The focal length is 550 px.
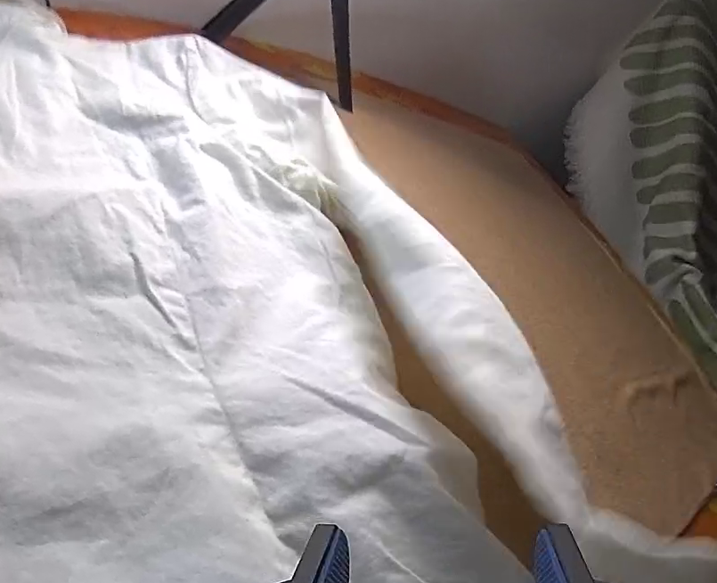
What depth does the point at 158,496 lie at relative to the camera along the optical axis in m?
0.162

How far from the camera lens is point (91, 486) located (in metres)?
0.154

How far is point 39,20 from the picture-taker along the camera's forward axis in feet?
1.085

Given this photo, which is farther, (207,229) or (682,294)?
(682,294)

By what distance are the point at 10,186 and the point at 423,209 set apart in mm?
300

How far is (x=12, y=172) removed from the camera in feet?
0.757

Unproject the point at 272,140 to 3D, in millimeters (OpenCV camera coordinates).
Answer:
(-58, -101, 353)

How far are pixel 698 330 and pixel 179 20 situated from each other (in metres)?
0.707

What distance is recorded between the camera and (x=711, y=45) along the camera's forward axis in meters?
0.643

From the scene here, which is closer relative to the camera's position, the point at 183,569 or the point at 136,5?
the point at 183,569

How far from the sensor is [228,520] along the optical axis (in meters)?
0.166

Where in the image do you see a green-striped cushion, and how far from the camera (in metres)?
(693, 143), 0.637 metres

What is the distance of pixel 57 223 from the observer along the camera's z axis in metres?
0.219

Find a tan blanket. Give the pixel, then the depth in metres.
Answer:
[541,269], 0.474 metres

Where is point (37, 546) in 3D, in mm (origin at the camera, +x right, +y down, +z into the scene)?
(-101, 70, 133)

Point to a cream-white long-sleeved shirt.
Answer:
[78, 303]

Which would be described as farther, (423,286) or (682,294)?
(682,294)

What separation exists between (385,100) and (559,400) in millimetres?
394

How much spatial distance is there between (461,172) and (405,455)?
1.283 ft

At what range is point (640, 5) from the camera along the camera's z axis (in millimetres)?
662
